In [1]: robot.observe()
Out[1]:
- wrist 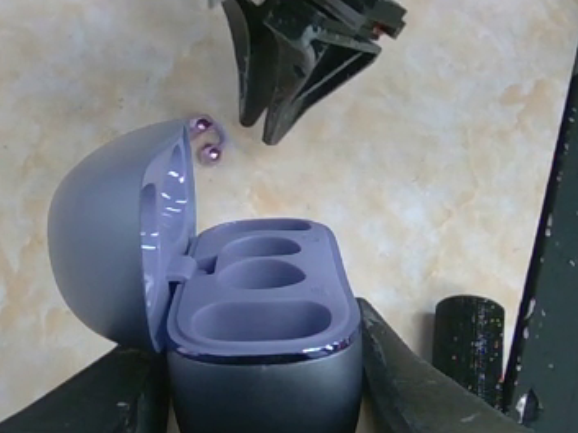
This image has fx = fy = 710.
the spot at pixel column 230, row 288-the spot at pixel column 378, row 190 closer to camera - The spot at pixel column 230, row 288
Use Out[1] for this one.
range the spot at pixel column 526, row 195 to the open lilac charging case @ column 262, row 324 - 43 centimetres
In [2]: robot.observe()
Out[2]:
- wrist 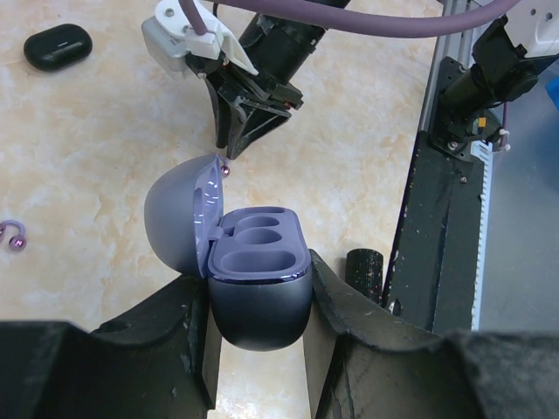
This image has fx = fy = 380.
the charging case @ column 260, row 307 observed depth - 9 centimetres
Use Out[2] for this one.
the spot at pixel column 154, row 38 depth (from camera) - 25 centimetres
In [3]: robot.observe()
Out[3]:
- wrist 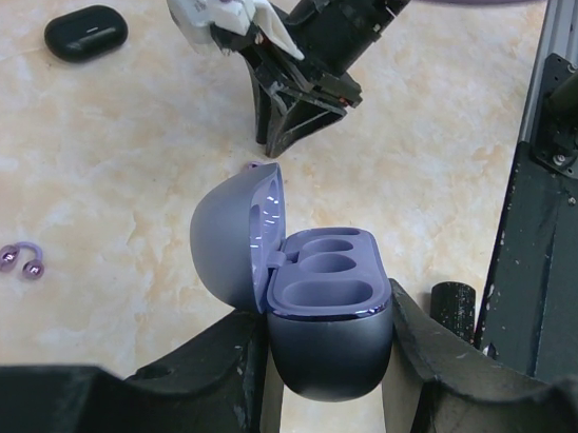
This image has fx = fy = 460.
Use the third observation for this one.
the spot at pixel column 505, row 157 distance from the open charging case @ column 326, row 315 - 50 centimetres
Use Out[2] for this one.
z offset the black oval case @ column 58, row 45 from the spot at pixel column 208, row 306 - 26 centimetres
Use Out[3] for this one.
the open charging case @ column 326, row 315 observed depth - 9 centimetres
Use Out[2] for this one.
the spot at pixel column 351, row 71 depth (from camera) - 55 centimetres
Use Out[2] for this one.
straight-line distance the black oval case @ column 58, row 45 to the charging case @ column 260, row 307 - 40 centimetres
